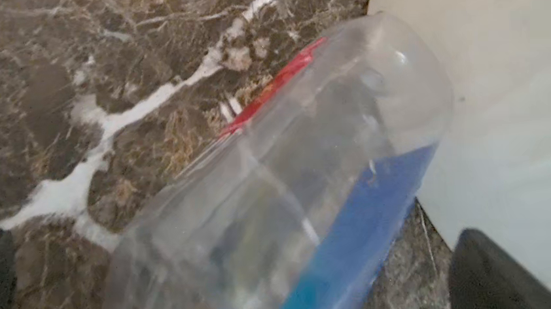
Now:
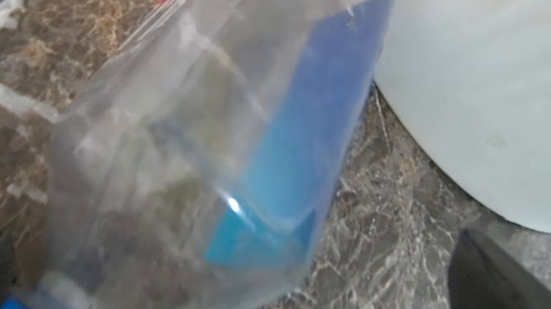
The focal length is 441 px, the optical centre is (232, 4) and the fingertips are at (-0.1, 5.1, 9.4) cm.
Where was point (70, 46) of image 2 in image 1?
[151, 184]
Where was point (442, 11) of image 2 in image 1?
[481, 152]
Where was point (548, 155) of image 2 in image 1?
out of view
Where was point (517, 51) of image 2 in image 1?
out of view
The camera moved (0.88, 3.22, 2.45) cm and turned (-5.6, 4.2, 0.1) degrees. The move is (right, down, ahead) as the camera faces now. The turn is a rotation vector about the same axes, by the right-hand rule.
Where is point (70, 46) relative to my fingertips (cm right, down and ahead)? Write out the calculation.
In image 1: (151, 184)
Lens distortion: small, but non-square pixels can throw off triangulation
Estimated depth: about 13.3 cm
Right of the camera = (x - centre x) * depth / focal length = (70 - 232) * 13.3 / 441 = -4.9 cm
Down from the camera = (y - centre y) * depth / focal length = (46 - 4) * 13.3 / 441 = 1.3 cm
From the fingertips = (right, down, depth) - fingertips = (-4.9, 1.3, 13.3) - (-0.1, 5.1, 9.4) = (-4.8, -3.8, 3.9) cm
Between the fingers? no
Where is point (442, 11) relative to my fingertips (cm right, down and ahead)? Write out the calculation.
In image 1: (481, 152)
Lens distortion: small, but non-square pixels can throw off triangulation
Estimated depth: about 14.5 cm
Right of the camera = (x - centre x) * depth / focal length = (442 - 232) * 14.5 / 441 = 6.9 cm
Down from the camera = (y - centre y) * depth / focal length = (11 - 4) * 14.5 / 441 = 0.2 cm
From the fingertips = (right, down, depth) - fingertips = (6.9, 0.2, 14.5) - (-0.1, 5.1, 9.4) = (7.0, -4.9, 5.1) cm
Between the fingers? no
